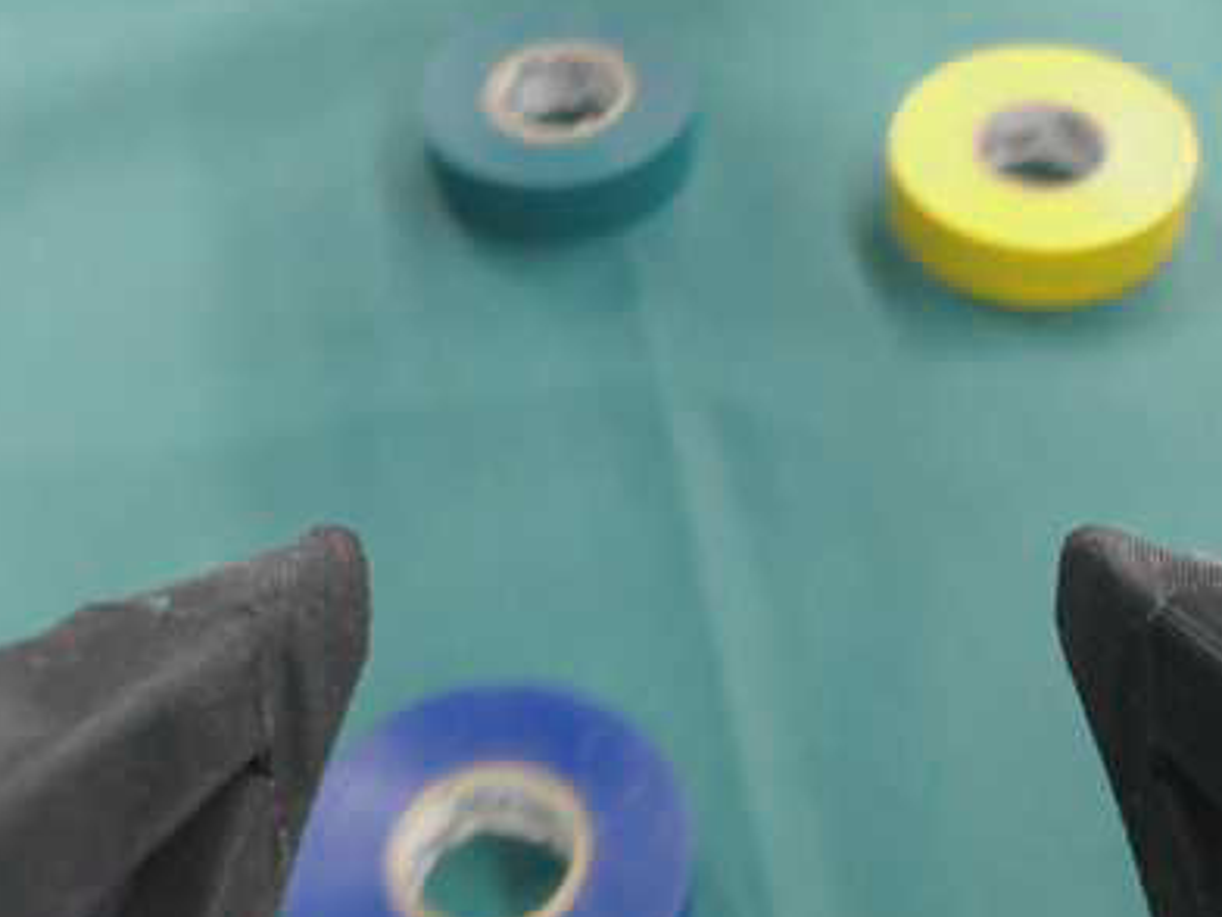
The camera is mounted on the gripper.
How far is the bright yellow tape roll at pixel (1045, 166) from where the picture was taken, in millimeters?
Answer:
500 mm.
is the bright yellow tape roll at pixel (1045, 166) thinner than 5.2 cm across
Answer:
no
